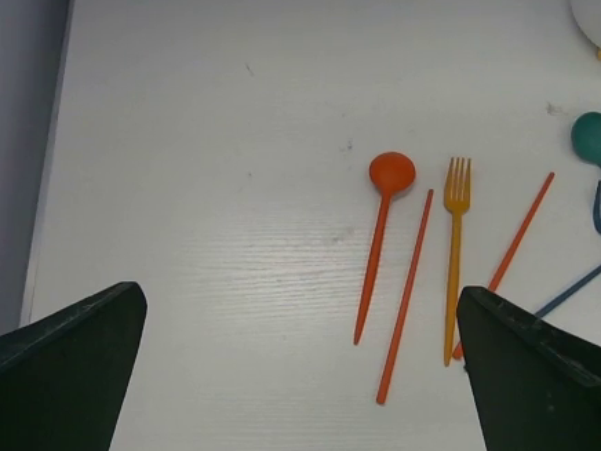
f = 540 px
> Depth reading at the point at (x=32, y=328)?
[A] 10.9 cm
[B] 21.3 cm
A
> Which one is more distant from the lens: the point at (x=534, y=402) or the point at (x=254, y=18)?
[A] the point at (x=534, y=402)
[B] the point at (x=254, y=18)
B
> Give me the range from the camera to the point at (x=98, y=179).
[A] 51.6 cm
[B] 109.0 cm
A
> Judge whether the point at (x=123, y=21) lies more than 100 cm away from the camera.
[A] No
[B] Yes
A
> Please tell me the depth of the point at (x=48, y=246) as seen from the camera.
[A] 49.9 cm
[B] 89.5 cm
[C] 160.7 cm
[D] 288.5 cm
A
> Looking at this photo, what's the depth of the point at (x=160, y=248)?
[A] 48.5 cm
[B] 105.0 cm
A
